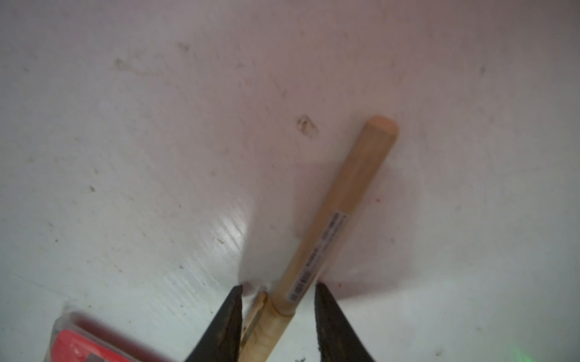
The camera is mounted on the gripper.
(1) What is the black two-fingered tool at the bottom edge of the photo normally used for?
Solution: It is used to grip and pick up objects.
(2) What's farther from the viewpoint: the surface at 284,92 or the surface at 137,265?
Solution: the surface at 137,265
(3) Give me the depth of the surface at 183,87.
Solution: ~6.9 cm
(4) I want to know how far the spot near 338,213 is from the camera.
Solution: ~7.6 cm
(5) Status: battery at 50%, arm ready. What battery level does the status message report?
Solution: The battery is reported at 50%.
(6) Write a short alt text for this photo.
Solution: A robot gripper's black fingers reach around a tan stick with a printed label on a pale, marked surface.
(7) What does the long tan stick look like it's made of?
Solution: Wood, by the look of it
